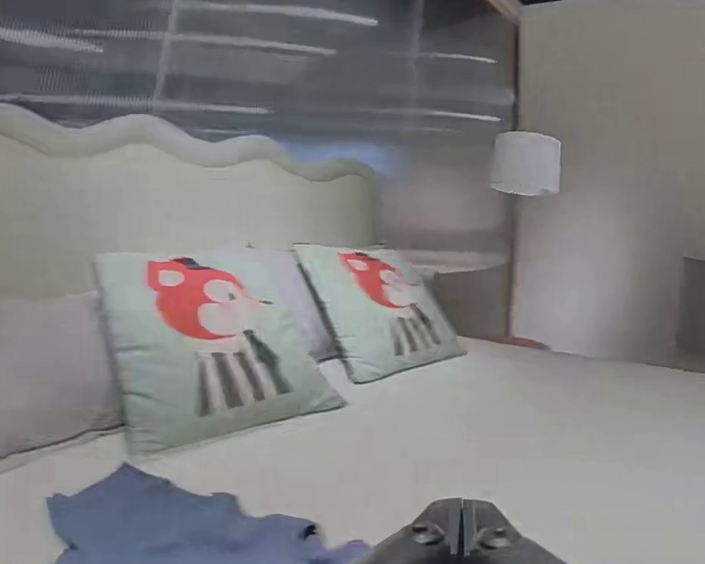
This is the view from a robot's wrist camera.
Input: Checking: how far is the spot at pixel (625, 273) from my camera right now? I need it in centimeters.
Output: I'd estimate 235.4 centimeters.
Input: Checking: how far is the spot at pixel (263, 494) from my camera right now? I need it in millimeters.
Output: I'd estimate 533 millimeters.
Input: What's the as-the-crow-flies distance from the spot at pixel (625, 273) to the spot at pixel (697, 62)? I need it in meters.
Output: ~1.514 meters
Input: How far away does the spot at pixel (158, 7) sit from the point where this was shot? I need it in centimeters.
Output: It's 109.3 centimeters away.
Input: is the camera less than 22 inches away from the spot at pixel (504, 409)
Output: No
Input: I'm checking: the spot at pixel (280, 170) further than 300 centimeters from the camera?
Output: No
